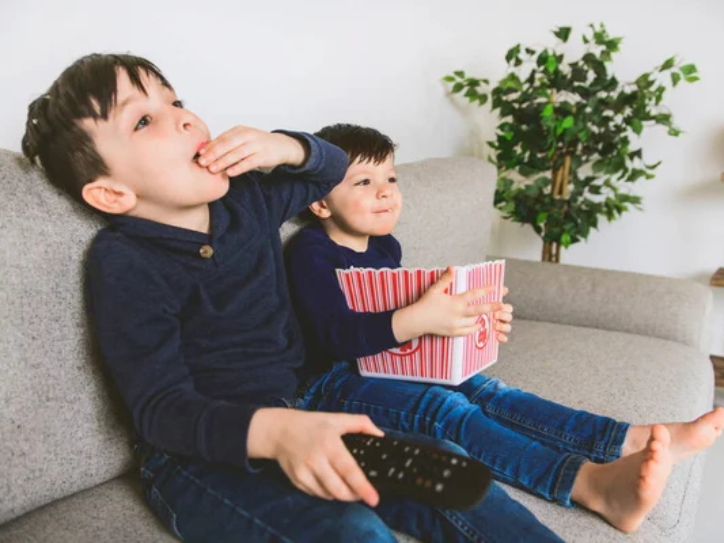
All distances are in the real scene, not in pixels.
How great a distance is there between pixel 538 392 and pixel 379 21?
1.22 metres

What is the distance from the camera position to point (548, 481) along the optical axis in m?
0.96

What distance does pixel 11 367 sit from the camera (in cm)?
83

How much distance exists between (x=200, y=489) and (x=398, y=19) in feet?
5.41

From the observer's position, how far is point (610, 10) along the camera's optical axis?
2524 millimetres

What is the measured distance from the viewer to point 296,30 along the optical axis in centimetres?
165

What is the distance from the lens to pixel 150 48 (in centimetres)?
131

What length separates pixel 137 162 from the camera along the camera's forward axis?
89 centimetres

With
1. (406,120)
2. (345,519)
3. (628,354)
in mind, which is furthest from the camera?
(406,120)

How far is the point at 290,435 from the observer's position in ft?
2.48

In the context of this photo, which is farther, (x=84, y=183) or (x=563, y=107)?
(x=563, y=107)

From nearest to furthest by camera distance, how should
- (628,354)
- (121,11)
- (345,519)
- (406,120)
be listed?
(345,519) < (121,11) < (628,354) < (406,120)

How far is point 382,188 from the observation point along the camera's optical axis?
1268 mm

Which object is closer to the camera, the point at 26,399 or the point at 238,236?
the point at 26,399

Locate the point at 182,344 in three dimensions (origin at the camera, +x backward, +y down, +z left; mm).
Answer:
(-939, 104, 257)

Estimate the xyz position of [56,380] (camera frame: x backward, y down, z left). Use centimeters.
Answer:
(-88, 15, 41)

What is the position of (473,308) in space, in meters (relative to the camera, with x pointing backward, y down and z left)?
(-1.06, 0.06, -0.18)

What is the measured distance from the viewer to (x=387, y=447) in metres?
0.76

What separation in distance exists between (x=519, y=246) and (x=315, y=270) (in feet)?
6.42

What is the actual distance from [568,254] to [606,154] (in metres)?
0.69

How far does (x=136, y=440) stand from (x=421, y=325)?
0.47 m

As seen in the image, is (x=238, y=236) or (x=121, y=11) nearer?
(x=238, y=236)

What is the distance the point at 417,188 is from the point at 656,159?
1.39 meters
